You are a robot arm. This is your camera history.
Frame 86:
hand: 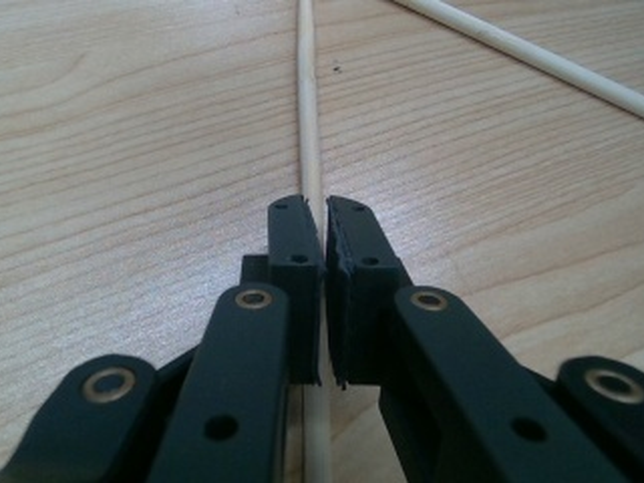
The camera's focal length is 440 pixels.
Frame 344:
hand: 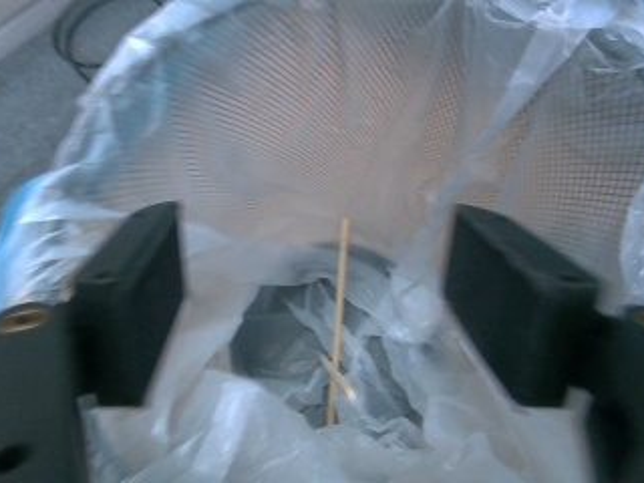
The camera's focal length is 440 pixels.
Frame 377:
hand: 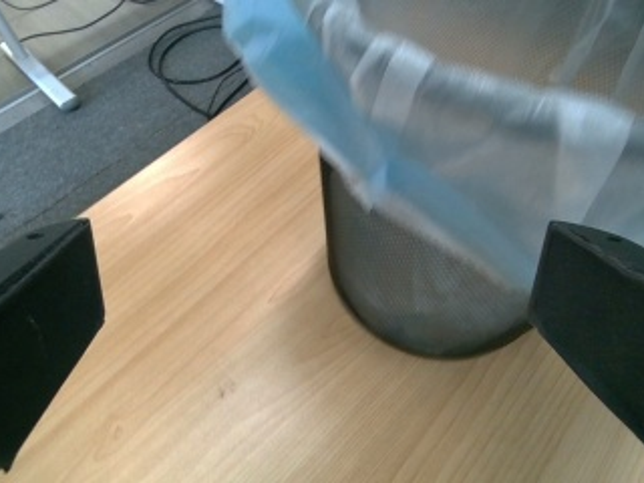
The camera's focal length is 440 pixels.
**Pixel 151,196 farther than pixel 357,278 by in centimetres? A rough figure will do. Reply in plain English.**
13 cm.

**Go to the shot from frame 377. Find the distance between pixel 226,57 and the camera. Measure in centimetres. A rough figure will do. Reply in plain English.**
Its depth is about 156 cm.

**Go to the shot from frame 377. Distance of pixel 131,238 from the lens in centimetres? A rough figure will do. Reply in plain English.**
Roughly 42 cm.

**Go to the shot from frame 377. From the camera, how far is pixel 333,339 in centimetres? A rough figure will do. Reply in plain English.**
I'd say 37 cm.

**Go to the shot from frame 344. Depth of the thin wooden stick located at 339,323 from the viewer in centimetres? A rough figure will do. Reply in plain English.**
The camera is 38 cm from the thin wooden stick located at 339,323.

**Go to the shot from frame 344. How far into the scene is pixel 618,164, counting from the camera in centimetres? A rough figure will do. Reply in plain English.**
19 cm from the camera.

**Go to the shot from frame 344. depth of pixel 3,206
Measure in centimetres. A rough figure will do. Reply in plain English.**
It's about 112 cm away.

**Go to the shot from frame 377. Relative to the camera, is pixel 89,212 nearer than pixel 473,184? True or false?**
false

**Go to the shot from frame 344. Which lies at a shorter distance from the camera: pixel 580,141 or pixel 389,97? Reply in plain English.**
Pixel 580,141, by the look of it.

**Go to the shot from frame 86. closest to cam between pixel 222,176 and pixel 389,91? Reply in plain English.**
Pixel 222,176 is nearer the lens.

